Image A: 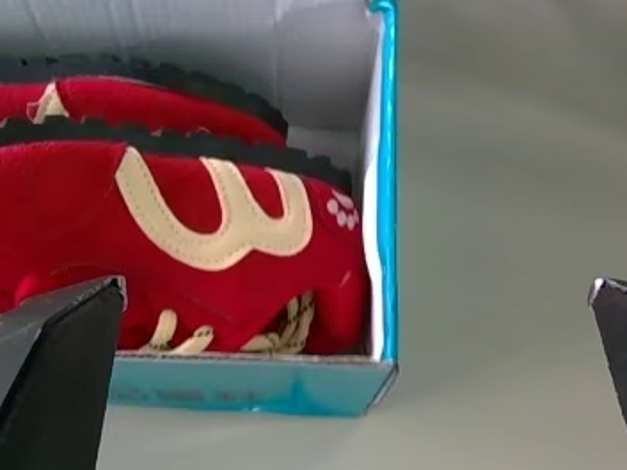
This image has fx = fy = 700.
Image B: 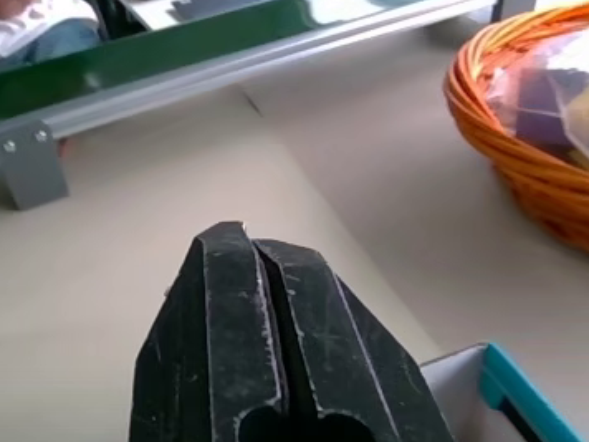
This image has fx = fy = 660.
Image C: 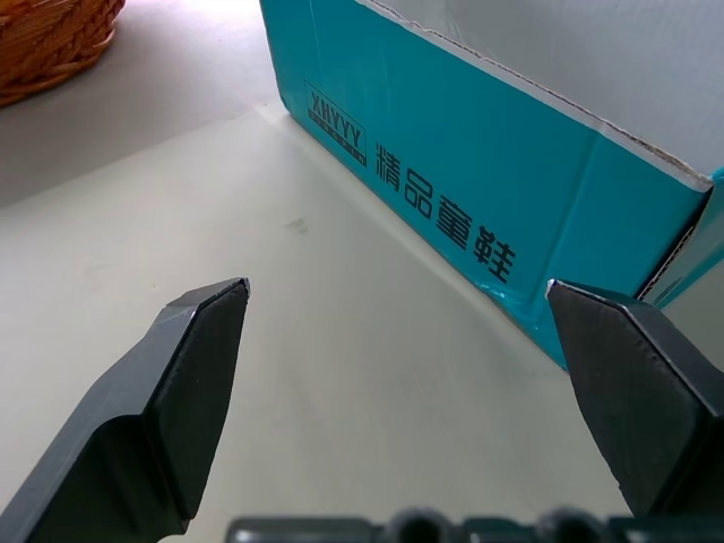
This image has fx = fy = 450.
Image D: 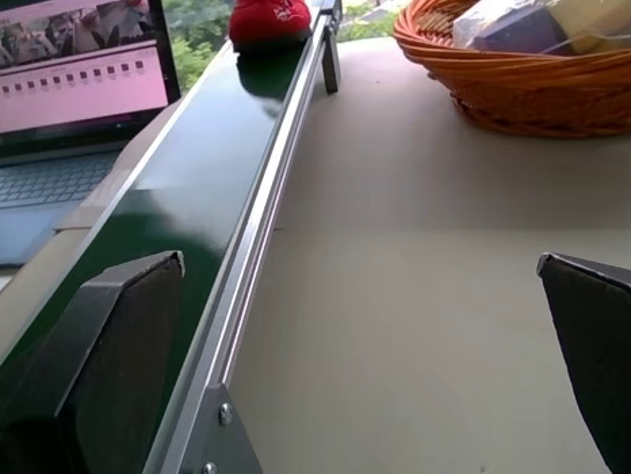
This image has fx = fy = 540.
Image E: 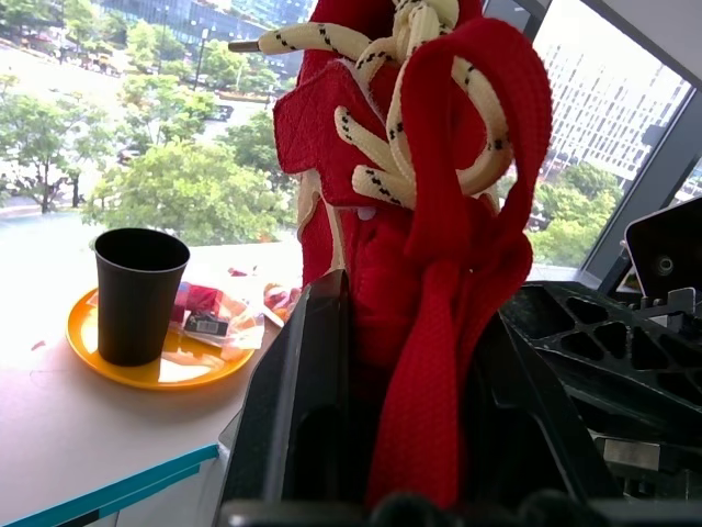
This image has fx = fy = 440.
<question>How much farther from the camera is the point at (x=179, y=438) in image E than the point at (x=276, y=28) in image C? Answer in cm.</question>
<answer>19.6</answer>
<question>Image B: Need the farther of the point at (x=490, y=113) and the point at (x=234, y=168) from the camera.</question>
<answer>point at (x=234, y=168)</answer>
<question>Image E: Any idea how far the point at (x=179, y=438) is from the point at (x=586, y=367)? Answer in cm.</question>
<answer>42.4</answer>
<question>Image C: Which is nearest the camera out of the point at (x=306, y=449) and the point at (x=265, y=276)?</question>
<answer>point at (x=306, y=449)</answer>
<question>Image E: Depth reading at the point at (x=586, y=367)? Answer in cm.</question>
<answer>8.9</answer>
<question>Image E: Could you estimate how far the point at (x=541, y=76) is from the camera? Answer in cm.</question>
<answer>6.4</answer>
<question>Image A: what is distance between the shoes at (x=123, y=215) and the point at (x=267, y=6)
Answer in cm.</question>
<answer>8.5</answer>
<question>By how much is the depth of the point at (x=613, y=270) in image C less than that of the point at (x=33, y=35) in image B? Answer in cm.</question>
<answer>81.1</answer>
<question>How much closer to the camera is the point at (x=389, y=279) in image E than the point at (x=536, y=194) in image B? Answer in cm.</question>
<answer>33.0</answer>
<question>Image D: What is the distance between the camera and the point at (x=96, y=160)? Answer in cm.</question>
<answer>73.2</answer>
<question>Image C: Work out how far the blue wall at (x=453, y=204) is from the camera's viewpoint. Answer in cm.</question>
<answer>17.3</answer>
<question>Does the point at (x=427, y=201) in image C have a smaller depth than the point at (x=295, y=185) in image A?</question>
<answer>yes</answer>
